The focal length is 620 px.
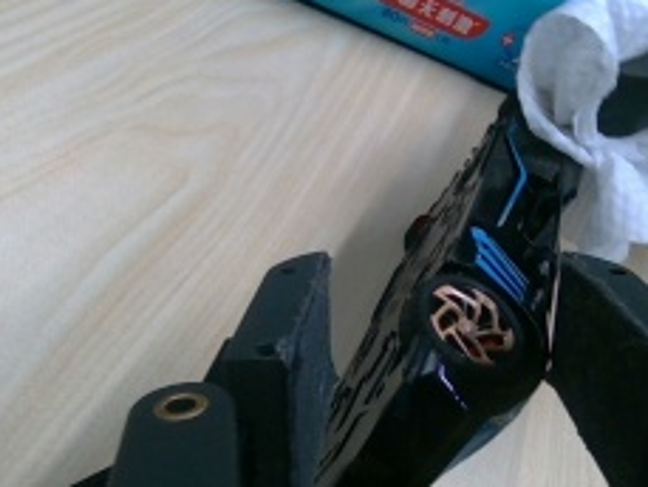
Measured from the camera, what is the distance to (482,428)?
8.6 centimetres

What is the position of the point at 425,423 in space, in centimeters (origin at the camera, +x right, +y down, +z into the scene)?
(1.4, 2.5, 8.5)

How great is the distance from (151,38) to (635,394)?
0.210 m

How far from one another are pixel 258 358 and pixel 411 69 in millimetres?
244

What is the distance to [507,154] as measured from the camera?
146mm

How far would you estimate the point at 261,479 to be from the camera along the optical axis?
76 mm

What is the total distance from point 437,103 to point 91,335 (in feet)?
0.623

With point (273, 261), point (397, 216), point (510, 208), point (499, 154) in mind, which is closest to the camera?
point (510, 208)

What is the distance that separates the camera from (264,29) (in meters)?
0.264

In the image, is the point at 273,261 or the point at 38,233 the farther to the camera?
the point at 273,261

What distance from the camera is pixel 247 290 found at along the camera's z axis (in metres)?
0.175

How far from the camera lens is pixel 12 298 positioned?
15.0 centimetres

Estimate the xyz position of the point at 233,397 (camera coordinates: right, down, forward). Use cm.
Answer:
(-1.0, 1.8, 7.3)

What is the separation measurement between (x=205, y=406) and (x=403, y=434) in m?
0.032

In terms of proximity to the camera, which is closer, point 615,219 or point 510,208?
point 510,208

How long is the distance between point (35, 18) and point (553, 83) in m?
0.169

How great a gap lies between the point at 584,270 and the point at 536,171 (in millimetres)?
59

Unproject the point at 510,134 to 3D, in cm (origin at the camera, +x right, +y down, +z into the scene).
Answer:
(4.8, -2.8, 15.5)

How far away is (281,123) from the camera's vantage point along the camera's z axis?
0.748ft

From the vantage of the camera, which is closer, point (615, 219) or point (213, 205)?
point (615, 219)

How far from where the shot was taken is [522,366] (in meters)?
0.088

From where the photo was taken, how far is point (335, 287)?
187 millimetres

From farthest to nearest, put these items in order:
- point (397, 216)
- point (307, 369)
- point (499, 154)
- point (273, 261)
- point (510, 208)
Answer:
1. point (397, 216)
2. point (273, 261)
3. point (499, 154)
4. point (510, 208)
5. point (307, 369)
